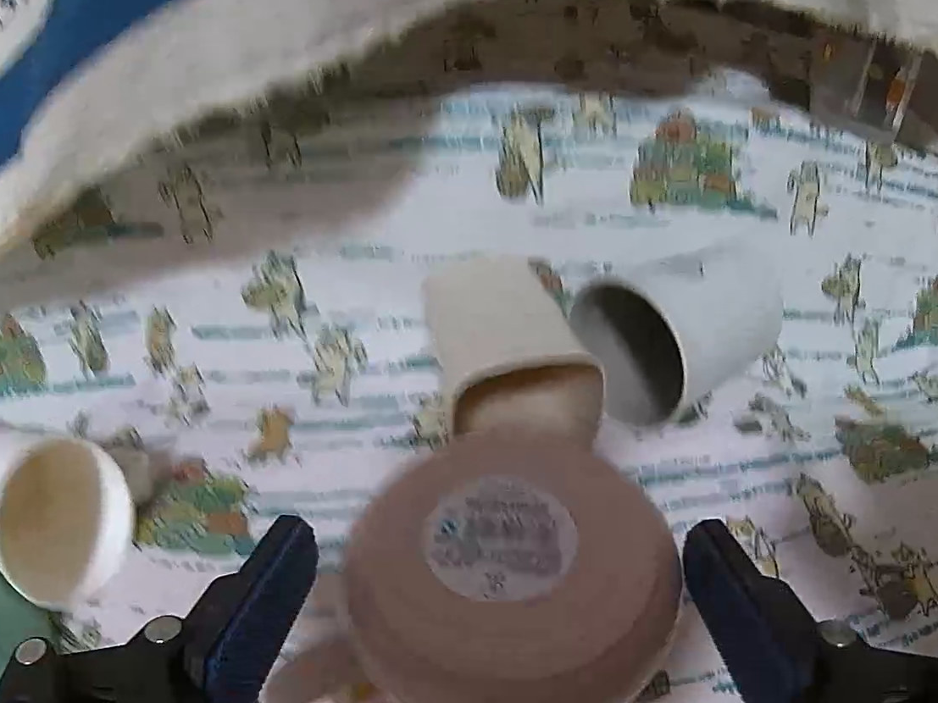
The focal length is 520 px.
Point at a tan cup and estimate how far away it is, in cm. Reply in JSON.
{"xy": [513, 582], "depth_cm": 10.6}
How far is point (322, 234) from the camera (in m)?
0.278
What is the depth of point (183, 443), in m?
0.258
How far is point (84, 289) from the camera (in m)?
0.267
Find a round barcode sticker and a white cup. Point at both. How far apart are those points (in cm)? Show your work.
Round barcode sticker: pixel (499, 539), depth ≈ 11.4 cm
White cup: pixel (71, 550), depth ≈ 18.5 cm
Offset across the image ≈ 21.7 cm
Depth offset = 18.5 − 11.4 = 7.1 cm
Distance = √(offset across the image² + depth offset²) = √(21.7² + 7.1²) = 22.8 cm
